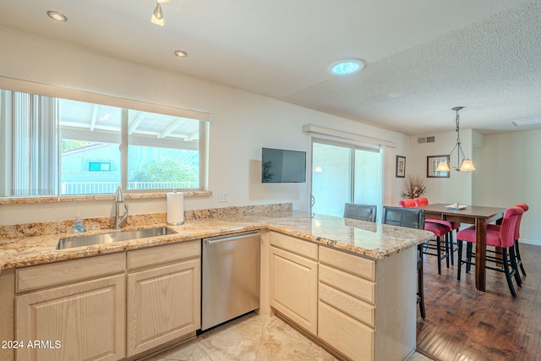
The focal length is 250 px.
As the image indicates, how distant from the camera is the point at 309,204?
138 inches

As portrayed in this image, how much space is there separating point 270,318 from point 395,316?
110 centimetres

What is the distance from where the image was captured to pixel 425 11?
1453 millimetres

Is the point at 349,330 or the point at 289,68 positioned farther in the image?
the point at 289,68

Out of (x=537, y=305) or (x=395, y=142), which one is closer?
(x=537, y=305)

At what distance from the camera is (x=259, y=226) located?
2.22 meters

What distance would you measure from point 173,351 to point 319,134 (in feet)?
9.84

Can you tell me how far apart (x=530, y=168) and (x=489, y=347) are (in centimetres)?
471

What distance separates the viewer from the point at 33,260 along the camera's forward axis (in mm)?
1318

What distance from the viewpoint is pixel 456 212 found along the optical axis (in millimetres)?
3176

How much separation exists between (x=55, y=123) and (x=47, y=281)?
3.83 ft

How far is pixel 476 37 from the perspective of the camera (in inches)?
67.7

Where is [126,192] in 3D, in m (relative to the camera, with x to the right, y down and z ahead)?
(-1.26, 0.10, 2.16)

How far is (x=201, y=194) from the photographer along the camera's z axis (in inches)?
96.8

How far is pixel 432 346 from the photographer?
1.90m

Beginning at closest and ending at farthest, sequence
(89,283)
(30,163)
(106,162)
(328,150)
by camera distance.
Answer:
(89,283)
(30,163)
(106,162)
(328,150)

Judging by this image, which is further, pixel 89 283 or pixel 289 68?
pixel 289 68

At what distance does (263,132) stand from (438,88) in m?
1.97

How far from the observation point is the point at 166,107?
7.50 ft

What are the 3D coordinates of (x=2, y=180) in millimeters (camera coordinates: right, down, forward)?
(-1838, 0, 1689)

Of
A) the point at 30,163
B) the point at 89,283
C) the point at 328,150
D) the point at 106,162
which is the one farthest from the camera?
the point at 328,150

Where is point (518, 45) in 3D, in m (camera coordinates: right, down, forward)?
(1.82, -0.99, 1.81)

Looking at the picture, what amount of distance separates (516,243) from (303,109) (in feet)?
10.7
